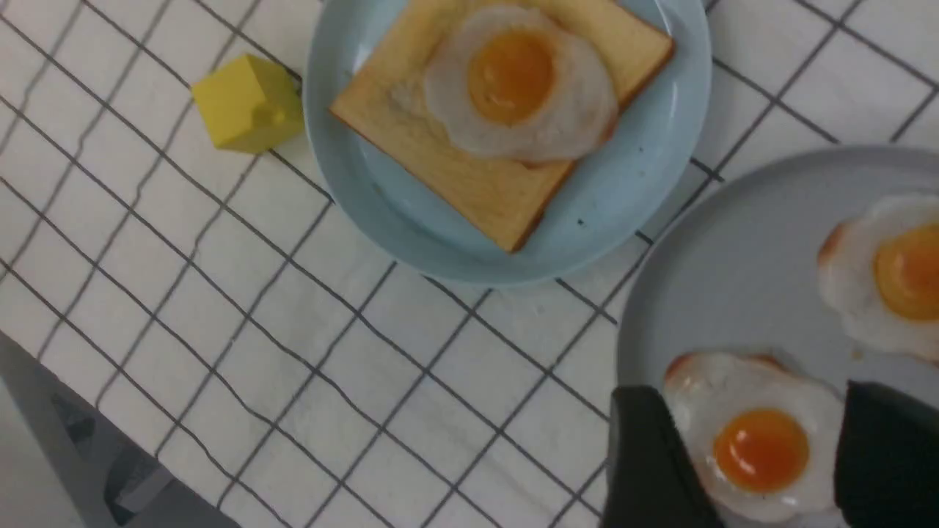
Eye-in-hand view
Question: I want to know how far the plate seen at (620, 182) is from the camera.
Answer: Around 30.6 centimetres.

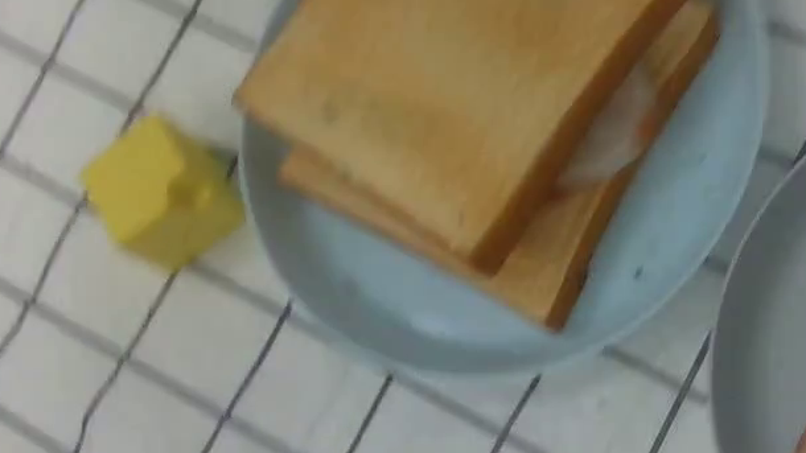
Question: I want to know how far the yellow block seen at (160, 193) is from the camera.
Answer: Around 41.7 centimetres.

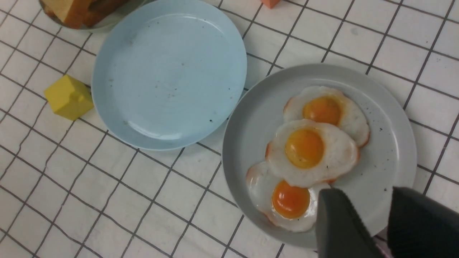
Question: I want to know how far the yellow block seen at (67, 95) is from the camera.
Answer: Around 37.6 centimetres.

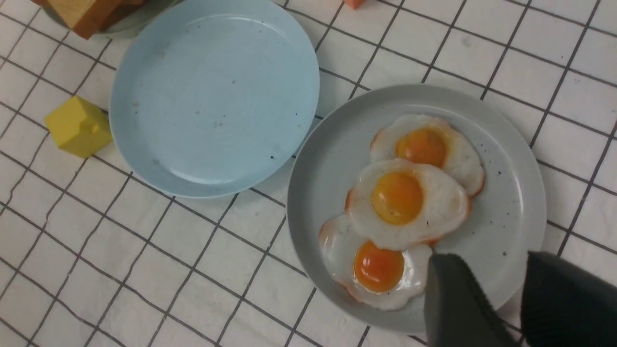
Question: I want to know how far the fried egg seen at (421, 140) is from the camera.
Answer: Around 33.6 centimetres.

